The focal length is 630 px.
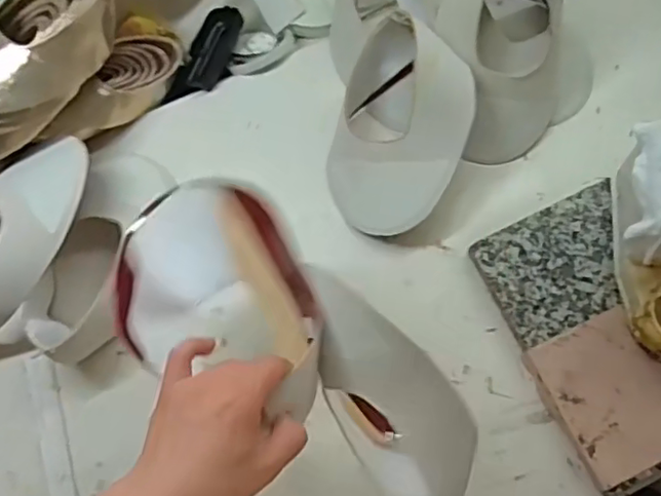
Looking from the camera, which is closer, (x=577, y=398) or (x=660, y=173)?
(x=660, y=173)

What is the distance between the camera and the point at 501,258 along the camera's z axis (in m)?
0.647

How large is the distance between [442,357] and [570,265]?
16.5 cm

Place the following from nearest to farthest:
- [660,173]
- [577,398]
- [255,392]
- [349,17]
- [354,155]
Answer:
[255,392] → [660,173] → [577,398] → [354,155] → [349,17]

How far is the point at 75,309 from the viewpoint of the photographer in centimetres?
72.3

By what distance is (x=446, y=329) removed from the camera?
0.659m

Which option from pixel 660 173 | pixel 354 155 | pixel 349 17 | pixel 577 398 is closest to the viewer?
pixel 660 173

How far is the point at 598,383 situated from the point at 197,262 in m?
0.404

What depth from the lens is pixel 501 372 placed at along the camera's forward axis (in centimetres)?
64.0

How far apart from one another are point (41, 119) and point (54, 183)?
0.092 m

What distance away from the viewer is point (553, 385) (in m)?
0.610

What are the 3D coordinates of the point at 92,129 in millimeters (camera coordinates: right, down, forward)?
(-272, -136, 760)

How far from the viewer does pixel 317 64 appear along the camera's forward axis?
781 mm

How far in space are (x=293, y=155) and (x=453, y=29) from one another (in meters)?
0.231

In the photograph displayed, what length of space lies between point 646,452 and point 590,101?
39.6cm

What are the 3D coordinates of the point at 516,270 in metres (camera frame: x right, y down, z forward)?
(0.196, 0.024, 0.641)

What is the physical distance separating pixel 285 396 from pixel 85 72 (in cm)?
43.7

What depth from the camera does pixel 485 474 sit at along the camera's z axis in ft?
2.024

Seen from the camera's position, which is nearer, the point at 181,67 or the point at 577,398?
the point at 577,398

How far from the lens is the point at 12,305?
66.5 centimetres

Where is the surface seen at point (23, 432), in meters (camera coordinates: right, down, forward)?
(-0.311, 0.189, 0.679)

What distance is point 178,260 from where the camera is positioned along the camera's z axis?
1.694 feet

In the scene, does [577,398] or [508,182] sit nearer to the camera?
[577,398]
